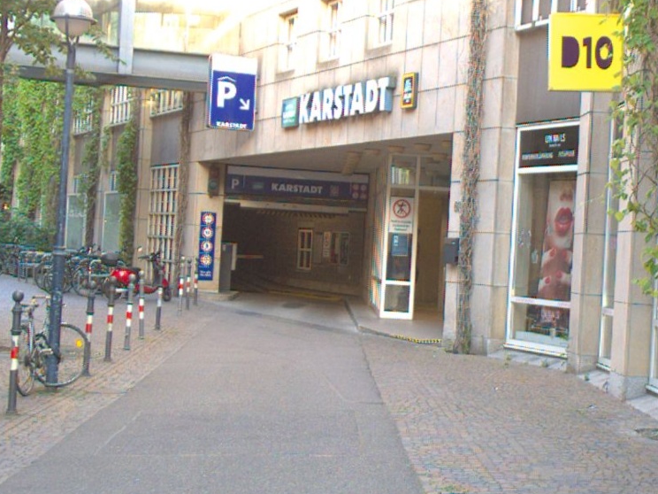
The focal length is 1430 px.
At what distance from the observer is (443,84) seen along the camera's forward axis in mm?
22960

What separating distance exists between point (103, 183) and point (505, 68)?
25.7m

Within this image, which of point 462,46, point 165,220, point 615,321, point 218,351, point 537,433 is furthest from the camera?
point 165,220

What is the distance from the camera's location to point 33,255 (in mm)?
43519

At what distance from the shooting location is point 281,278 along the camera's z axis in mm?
44195

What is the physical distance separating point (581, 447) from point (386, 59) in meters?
14.8

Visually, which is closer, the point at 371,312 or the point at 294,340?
the point at 294,340

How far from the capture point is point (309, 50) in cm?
2865

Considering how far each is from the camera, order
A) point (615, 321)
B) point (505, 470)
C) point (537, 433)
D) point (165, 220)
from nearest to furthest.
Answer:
point (505, 470)
point (537, 433)
point (615, 321)
point (165, 220)

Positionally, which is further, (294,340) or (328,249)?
(328,249)

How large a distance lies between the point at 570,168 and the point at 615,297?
2287mm

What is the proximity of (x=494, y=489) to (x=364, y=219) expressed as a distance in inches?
1153

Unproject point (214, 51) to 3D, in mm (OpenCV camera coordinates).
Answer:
(-2589, -4223, 32575)

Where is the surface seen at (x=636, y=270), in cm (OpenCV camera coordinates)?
(331, 24, 1526)

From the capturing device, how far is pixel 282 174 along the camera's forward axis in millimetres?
35700

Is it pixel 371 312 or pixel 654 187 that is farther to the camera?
pixel 371 312

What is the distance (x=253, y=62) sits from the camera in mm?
31130

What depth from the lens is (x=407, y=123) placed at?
24167 mm

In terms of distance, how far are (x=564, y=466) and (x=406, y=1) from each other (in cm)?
1536

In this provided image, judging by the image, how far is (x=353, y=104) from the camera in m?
26.0

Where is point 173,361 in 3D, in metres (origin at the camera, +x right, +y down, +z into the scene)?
(-2.05, 1.45, 19.08)

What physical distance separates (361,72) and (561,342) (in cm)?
793

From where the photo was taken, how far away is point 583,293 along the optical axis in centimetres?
1832
